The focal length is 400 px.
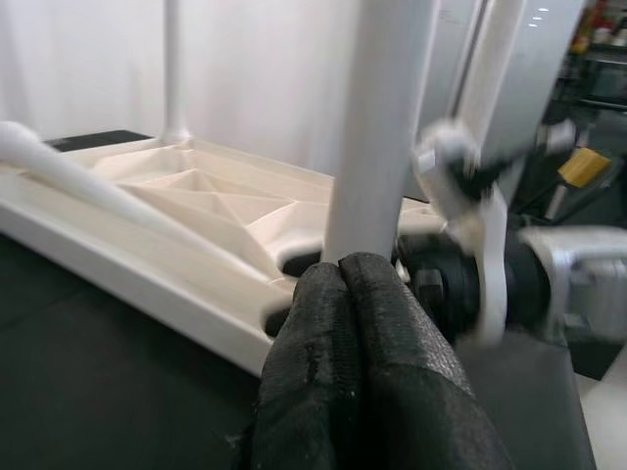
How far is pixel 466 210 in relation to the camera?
19.4 centimetres

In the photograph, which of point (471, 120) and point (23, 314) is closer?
point (23, 314)

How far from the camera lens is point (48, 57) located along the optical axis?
610mm

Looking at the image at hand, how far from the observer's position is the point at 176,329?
0.28 meters

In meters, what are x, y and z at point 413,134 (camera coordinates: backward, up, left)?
(-0.173, 0.044, -0.042)

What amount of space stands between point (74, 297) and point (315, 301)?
0.30 meters

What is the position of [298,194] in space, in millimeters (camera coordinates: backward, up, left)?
(-501, 52, 23)

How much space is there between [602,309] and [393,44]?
0.534 feet

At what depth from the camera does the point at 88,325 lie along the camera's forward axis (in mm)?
283

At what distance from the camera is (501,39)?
1.294 feet

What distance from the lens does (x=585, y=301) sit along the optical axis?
0.655ft

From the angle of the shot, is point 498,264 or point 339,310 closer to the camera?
point 339,310

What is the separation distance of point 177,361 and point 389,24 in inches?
9.02

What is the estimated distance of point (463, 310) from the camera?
0.20 m

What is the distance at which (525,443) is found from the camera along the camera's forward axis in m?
0.24

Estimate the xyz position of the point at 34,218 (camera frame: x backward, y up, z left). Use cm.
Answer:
(-33.6, 1.5, 23.7)

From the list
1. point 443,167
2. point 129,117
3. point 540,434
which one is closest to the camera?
point 443,167

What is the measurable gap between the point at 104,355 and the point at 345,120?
215 mm

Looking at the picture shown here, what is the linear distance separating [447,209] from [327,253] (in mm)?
63

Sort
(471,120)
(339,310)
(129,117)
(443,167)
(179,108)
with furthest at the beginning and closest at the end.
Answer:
(129,117) > (179,108) > (471,120) > (443,167) > (339,310)

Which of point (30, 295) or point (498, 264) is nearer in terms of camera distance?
point (498, 264)

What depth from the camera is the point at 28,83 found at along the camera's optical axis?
597 mm
